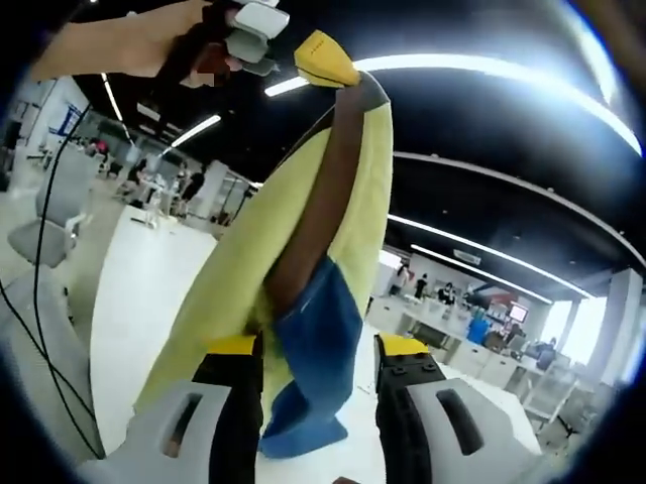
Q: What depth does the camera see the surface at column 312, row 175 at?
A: ~12.2 centimetres
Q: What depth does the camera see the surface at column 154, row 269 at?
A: ~57.2 centimetres
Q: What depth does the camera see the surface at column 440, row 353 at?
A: ~251.1 centimetres
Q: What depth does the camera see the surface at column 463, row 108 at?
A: ~152.7 centimetres
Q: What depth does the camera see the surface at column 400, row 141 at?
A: ~266.0 centimetres
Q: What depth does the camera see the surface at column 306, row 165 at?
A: ~12.1 centimetres
